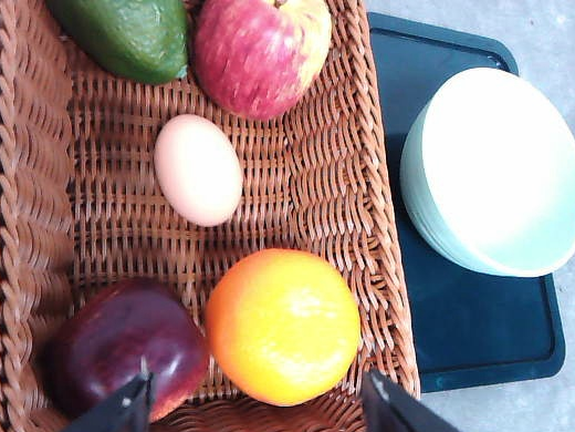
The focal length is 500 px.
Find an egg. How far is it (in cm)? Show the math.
Pixel: (199, 170)
Edge pixels: (180, 115), (216, 225)
Apparent span = √((216 − 180)² + (225 − 115)²) = 116 px
True span ≈ 5.9 cm
Distance from the camera = focal length × true span ÷ apparent span = 500 × 5.9 ÷ 116 = 25.4 cm
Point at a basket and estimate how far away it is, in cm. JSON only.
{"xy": [16, 198], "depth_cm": 20.2}
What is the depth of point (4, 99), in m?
0.21
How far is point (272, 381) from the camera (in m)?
0.23
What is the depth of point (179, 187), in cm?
25.2
